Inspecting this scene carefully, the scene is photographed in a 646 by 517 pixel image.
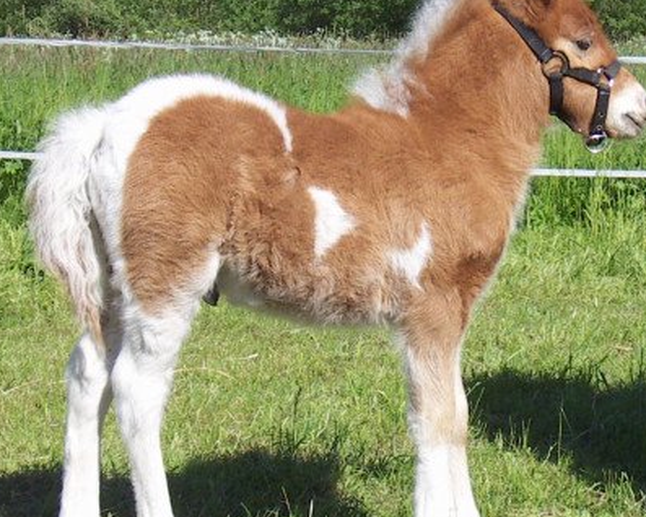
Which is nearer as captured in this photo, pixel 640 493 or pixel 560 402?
pixel 640 493

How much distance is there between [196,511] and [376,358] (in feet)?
6.69

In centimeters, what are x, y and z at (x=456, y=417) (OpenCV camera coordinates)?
(38, 45, 353)

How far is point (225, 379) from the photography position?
567 cm

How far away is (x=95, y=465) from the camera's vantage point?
3500mm

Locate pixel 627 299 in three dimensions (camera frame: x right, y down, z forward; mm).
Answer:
(1777, 242, 7261)

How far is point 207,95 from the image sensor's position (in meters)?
3.45

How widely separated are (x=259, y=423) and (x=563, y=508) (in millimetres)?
1355

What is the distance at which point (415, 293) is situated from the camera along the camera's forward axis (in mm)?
3443

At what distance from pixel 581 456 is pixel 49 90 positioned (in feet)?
18.4

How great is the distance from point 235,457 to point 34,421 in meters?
0.95

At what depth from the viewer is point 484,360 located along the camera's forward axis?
19.8 feet

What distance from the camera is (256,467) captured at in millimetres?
4452

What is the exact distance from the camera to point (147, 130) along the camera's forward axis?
10.9ft

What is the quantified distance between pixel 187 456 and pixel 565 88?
1954mm

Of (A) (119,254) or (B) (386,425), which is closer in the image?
(A) (119,254)

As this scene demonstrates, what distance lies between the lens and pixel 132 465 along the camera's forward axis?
3.35 meters

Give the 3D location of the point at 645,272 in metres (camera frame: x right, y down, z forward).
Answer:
(1.98, 0.09, 7.64)

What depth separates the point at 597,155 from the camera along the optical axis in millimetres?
8585

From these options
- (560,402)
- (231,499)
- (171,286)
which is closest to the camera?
(171,286)

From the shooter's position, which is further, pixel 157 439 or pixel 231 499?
pixel 231 499

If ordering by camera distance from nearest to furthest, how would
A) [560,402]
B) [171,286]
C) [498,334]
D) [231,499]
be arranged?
[171,286], [231,499], [560,402], [498,334]

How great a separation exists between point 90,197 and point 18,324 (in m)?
3.46
